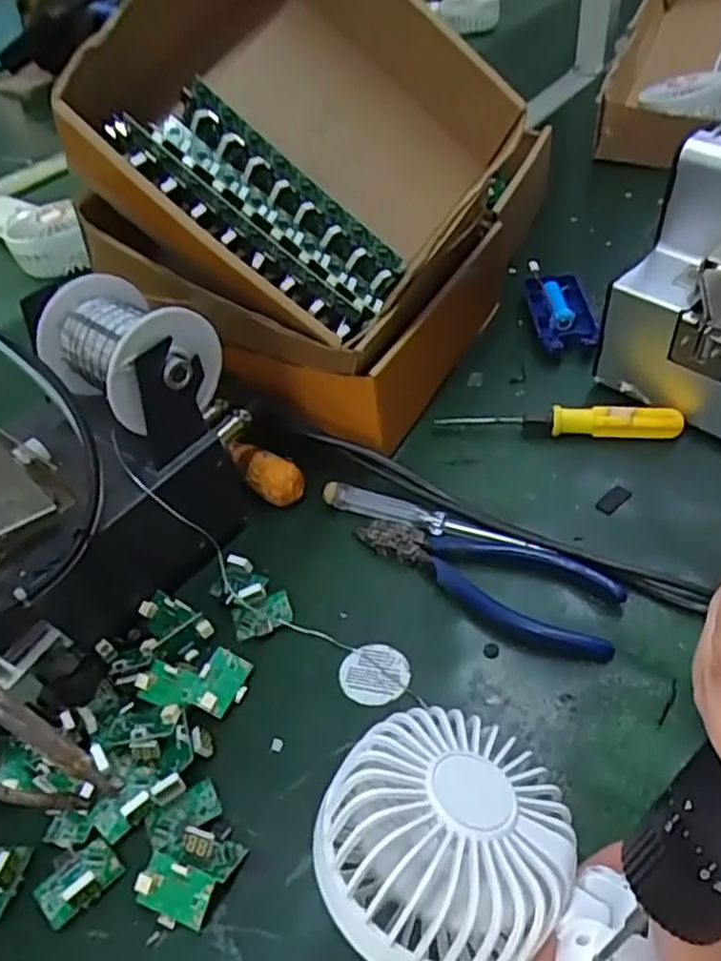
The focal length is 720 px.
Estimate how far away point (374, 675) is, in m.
0.35
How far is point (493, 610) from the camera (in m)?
0.38
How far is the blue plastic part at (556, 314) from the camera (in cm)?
55.2
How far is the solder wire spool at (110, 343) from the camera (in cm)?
36.5
